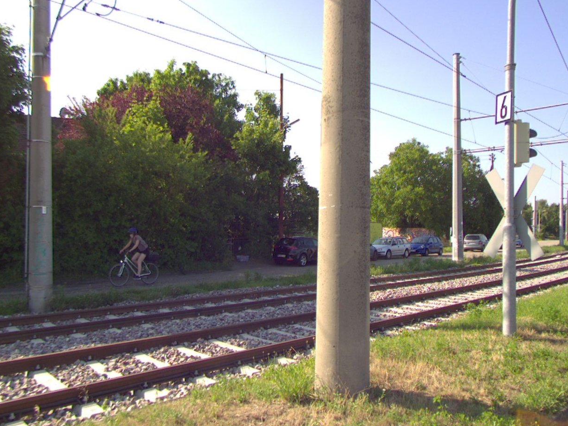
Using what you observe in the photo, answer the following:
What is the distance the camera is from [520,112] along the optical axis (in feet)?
21.6

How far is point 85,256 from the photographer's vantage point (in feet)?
54.0

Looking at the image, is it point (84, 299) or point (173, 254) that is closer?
point (84, 299)

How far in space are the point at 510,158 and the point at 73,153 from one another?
1498 cm

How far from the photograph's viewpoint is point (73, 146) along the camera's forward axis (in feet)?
55.4

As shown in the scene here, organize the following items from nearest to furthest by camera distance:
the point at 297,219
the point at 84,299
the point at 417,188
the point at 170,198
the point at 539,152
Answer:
the point at 539,152 → the point at 84,299 → the point at 170,198 → the point at 297,219 → the point at 417,188

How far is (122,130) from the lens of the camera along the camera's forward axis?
1955 centimetres

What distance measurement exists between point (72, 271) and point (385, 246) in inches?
807

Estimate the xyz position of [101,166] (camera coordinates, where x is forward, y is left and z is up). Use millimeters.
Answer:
(15292, 6198, 1519)

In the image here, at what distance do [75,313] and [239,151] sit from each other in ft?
52.9

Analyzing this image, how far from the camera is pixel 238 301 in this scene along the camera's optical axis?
38.7 feet

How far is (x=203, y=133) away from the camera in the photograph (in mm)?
23630

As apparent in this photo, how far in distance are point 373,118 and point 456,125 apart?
77.1 ft

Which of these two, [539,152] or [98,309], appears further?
[98,309]

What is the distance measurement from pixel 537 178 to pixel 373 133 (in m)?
3.47

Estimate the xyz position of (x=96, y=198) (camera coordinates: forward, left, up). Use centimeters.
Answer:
(1607, 673, 50)

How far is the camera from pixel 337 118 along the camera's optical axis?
157 inches

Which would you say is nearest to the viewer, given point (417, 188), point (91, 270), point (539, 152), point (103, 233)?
point (539, 152)

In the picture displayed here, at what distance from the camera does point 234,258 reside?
24.3 metres

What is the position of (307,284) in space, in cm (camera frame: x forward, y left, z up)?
(1515, -76, -224)

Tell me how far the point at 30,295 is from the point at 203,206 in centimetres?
1279

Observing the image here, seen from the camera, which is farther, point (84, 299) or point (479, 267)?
point (479, 267)

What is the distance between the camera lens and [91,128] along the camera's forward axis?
1752cm
